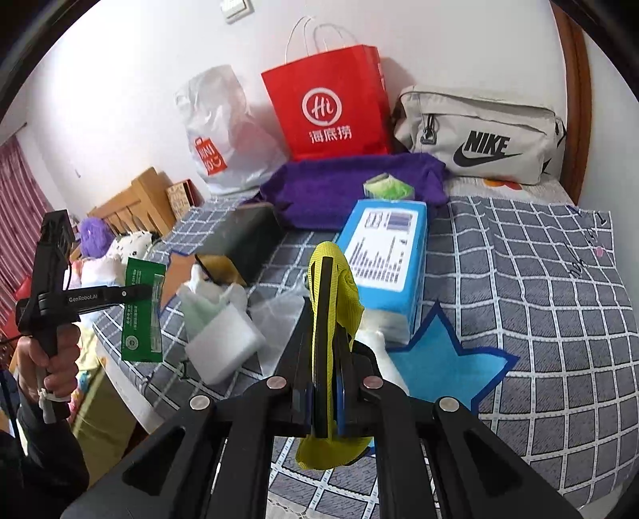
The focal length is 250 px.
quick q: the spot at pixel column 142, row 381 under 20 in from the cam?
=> Yes.
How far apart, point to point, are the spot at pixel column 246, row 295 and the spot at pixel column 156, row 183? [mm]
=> Approximately 919 mm.
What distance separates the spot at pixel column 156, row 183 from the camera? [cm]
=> Approximately 84.1 cm.
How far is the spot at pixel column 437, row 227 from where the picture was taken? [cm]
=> Approximately 32.2 cm.
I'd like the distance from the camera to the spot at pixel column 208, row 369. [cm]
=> Approximately 21.7 cm.
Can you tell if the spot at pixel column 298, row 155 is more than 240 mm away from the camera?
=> Yes.
